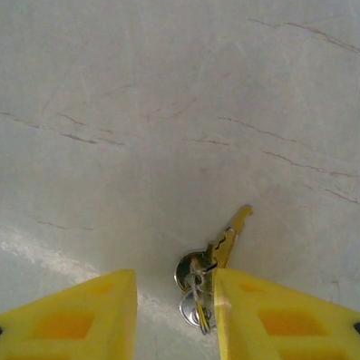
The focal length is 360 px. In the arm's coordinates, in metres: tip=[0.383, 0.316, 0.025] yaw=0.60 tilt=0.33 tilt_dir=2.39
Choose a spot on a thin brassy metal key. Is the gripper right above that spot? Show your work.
Thin brassy metal key: at (234, 232)
Going straight down, the gripper lands at: (176, 272)
Offset right in the picture ≈ 0.016 m
Offset up in the picture ≈ 0.012 m
Picture right, in the arm's axes = (cos(yaw), sin(yaw)) = (cos(0.60), sin(0.60)) = (0.825, 0.565)
Picture up, in the arm's axes = (-sin(yaw), cos(yaw)) = (-0.565, 0.825)
Move = offset right × picture right + offset up × picture up = 0.016 × (0.825, 0.565) + 0.012 × (-0.565, 0.825) = (0.006, 0.019) m
New position = tip + move = (0.383, 0.316) + (0.006, 0.019) = (0.389, 0.335) m
Length of the move = √(0.006² + 0.019²) = 0.01992 m
Lined up (within 0.02 m)? 0.01992 < 0.02, so yes
